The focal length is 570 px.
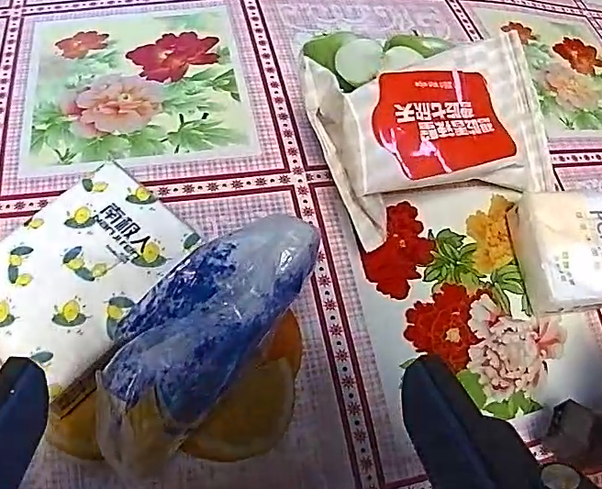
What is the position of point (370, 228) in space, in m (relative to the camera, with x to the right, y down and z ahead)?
(0.025, -0.005, 0.200)

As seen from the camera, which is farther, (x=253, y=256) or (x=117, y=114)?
(x=117, y=114)

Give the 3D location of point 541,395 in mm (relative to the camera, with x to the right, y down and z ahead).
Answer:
(93, 58, 198)

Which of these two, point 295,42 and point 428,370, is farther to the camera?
point 295,42

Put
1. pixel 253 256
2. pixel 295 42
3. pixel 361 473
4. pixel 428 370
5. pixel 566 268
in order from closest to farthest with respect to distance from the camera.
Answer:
pixel 428 370, pixel 253 256, pixel 361 473, pixel 566 268, pixel 295 42

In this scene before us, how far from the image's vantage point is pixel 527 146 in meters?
0.23

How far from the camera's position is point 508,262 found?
0.22m

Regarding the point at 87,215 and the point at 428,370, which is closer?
the point at 428,370

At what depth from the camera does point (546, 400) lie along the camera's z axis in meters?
0.20

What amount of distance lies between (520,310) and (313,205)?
0.09 meters

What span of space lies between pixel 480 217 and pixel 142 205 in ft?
0.46

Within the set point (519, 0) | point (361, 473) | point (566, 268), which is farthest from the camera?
point (519, 0)

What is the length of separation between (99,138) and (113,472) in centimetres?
13.3

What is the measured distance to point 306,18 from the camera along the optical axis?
0.28 m

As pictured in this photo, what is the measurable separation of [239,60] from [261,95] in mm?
25

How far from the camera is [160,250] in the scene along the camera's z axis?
172mm

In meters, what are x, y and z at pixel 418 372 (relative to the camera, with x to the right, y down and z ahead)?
(0.024, 0.026, 0.111)

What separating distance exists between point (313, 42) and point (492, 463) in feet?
0.75

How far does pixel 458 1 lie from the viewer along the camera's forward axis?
0.31 meters

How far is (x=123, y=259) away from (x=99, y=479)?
0.231 feet

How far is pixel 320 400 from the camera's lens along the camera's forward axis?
0.18 meters

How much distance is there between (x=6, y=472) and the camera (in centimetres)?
8.4

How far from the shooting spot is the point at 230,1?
0.28 meters
